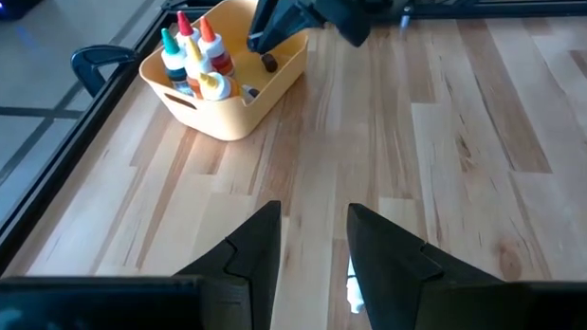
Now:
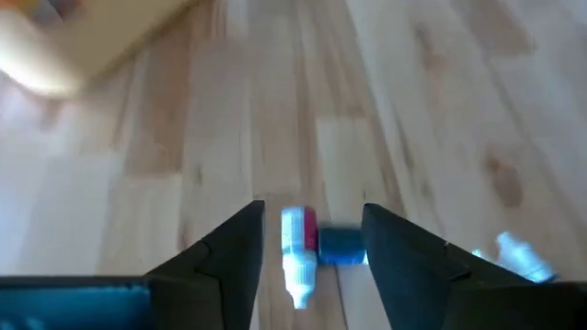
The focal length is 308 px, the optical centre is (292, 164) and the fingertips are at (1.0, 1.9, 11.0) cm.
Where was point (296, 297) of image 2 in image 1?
[352, 305]
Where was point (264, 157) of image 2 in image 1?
[341, 217]
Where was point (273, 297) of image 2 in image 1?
[337, 306]
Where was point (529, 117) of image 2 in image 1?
[537, 220]
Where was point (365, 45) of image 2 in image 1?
[420, 147]
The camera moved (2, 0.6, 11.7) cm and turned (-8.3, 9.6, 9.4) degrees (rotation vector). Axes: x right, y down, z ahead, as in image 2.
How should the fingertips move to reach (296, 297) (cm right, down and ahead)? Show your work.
Match in image 1: (352, 305)
Lens distortion: small
Without the rotation = (352, 305) rotated by (8.3, -9.6, -9.4) degrees = (315, 245)
Disparity in y = 245 - 297 = -52 px
Pixels from centre = 245 - 164 = 81 px
Depth = (focal length · move down - pixels from centre · move ahead) / disparity = (308 · 0.6 - 81 · 11.7) / (-52) = (184.8 - 947.7) / (-52) = -762.9 / (-52) = 14.7 cm
Right of the camera = (x - centre x) · depth / focal length = (296 - 292) · 14.7 / 308 = 0.2 cm
Down from the camera = (y - centre y) · depth / focal length = (297 - 164) · 14.7 / 308 = 6.3 cm
From the fingertips = (right, down, depth) - fingertips = (0.2, 6.3, 14.7) - (1.0, 1.9, 11.0) = (-0.8, 4.4, 3.7) cm
Between the fingers? no
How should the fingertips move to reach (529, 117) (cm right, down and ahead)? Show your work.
Match in image 1: (537, 220)
Lens distortion: small
Without the rotation = (537, 220) rotated by (8.3, -9.6, -9.4) degrees = (463, 139)
Disparity in x = 463 - 529 = -66 px
Pixels from centre = 463 - 292 = 171 px
Depth = (focal length · move right - pixels from centre · move ahead) / disparity = (308 · 2 - 171 · 11.7) / (-66) = (616 - 2000.7) / (-66) = -1384.7 / (-66) = 21.0 cm
Right of the camera ≈ 16.4 cm
Down from the camera ≈ -3.3 cm
From the fingertips = (right, down, depth) - fingertips = (16.4, -3.3, 21.0) - (1.0, 1.9, 11.0) = (15.4, -5.2, 10.0) cm
Between the fingers? no
